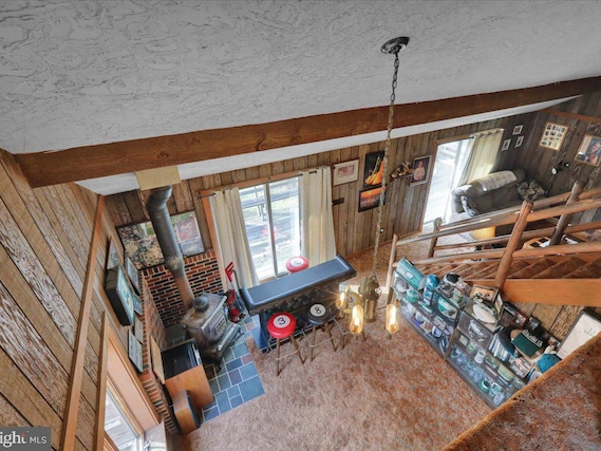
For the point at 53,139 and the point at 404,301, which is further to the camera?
the point at 404,301

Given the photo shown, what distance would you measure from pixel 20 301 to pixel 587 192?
13.2ft

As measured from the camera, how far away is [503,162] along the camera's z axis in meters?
6.65

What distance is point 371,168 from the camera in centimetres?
541

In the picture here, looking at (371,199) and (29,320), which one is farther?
(371,199)

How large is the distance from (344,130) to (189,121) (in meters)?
1.29

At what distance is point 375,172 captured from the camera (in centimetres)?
549

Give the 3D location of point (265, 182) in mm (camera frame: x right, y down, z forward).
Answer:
(-518, -660, 4713)

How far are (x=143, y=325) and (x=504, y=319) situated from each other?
12.4 feet

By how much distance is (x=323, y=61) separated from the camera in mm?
1325

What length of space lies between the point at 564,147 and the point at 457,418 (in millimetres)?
5760

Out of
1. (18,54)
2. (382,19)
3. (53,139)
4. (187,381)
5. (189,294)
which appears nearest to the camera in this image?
(18,54)

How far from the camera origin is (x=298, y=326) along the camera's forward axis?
15.1 ft

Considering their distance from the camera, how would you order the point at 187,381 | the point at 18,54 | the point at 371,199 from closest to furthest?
the point at 18,54 < the point at 187,381 < the point at 371,199

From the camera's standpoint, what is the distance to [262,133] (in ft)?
7.40

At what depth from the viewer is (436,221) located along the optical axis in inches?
157

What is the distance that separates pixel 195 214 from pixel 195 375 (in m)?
2.10

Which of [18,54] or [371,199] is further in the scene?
[371,199]

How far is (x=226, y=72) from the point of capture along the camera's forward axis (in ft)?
3.97

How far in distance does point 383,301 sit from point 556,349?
8.42 feet

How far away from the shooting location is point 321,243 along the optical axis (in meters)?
5.56

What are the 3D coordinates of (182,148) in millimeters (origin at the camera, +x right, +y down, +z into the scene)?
(-782, -514, 2091)

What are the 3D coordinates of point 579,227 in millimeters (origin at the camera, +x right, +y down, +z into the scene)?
(2706, 20, 2837)
